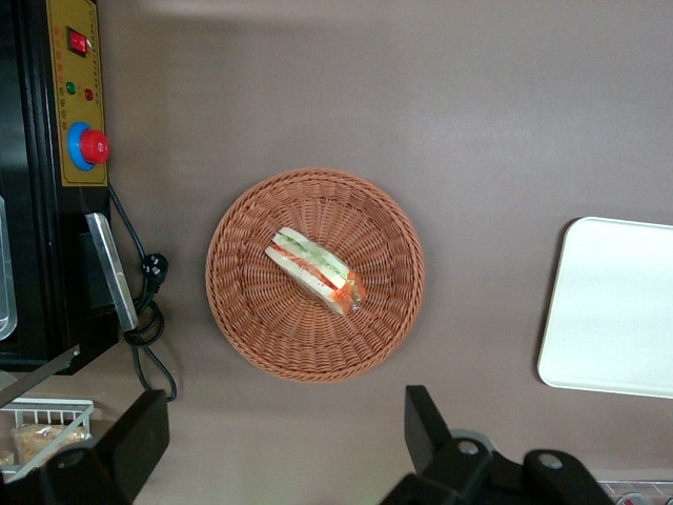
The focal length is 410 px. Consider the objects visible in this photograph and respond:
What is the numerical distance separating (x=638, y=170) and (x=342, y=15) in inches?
18.57

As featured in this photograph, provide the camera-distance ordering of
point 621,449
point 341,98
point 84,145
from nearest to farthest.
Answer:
point 84,145, point 341,98, point 621,449

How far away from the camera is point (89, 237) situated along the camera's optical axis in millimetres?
510

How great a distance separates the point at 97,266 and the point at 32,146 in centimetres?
15.7

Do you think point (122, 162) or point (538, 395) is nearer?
point (122, 162)

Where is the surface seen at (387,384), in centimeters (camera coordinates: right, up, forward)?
(7.5, -19.7, 63.3)

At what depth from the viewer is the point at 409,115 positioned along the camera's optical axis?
0.565m

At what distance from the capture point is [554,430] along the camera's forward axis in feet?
2.131

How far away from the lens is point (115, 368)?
2.043ft

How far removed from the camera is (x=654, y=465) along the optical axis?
2.167ft

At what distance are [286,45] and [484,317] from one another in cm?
48.0

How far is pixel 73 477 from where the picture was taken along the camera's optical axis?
0.095 metres

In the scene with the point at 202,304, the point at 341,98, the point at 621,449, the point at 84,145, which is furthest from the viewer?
the point at 621,449

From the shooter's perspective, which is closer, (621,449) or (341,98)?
(341,98)

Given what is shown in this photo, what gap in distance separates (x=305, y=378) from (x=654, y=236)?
548 millimetres

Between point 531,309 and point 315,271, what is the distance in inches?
13.60

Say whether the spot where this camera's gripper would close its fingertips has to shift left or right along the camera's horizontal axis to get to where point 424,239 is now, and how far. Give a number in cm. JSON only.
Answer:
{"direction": "right", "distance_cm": 13.6}

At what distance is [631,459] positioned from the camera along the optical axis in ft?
2.161

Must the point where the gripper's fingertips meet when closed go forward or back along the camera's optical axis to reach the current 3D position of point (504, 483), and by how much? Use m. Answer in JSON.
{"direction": "back", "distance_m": 0.065}

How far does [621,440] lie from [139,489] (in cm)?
77.3

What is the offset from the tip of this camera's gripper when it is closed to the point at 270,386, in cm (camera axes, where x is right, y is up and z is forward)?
(-9.4, -14.7, 46.7)

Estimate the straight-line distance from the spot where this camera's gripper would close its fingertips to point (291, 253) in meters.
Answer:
0.378

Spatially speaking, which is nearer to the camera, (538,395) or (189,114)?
(189,114)

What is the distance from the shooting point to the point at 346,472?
2.159ft

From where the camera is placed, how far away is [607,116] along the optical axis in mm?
568

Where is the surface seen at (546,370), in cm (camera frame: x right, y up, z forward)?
(32.1, -17.5, 62.9)

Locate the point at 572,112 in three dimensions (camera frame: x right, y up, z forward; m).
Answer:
(0.326, 0.204, 0.566)
